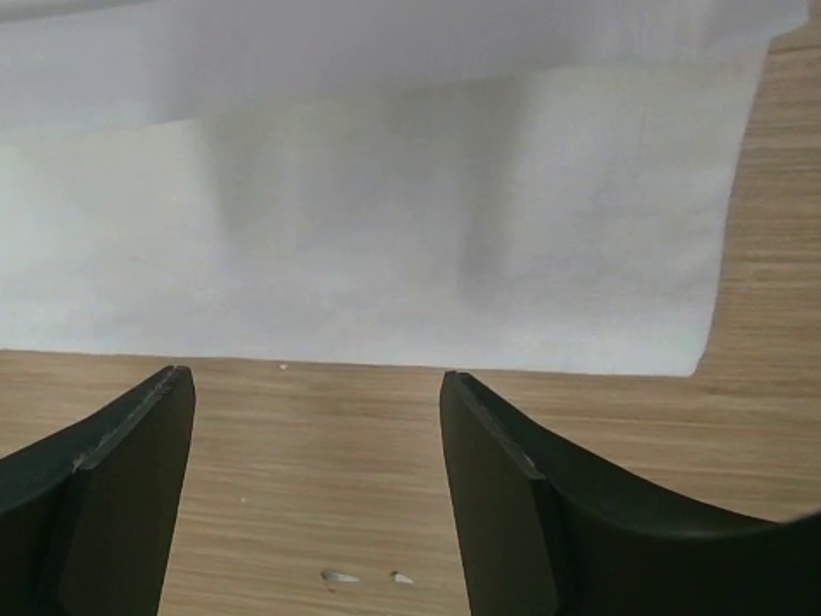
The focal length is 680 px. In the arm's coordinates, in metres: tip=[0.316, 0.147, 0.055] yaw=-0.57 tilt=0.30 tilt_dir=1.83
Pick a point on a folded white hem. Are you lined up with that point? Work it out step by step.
Folded white hem: pixel (288, 216)
Where the gripper would land: (349, 274)
Error right in the image ≈ -0.015 m
Error up in the image ≈ 0.016 m
Image right, in the arm's axes = (cos(yaw), sin(yaw)) = (cos(-0.57), sin(-0.57)) = (0.842, -0.540)
Image up, in the arm's axes = (-sin(yaw), cos(yaw)) = (0.540, 0.842)
Move = error right · image right + error up · image up = -0.015 · (0.842, -0.540) + 0.016 · (0.540, 0.842) = (-0.004, 0.022) m
Goal = tip + move = (0.316, 0.147) + (-0.004, 0.022) = (0.312, 0.169) m
Distance to move = √((-0.004)² + 0.022²) = 0.022 m
Lined up (within 0.02 m)? 0.022 ≥ 0.02, so no
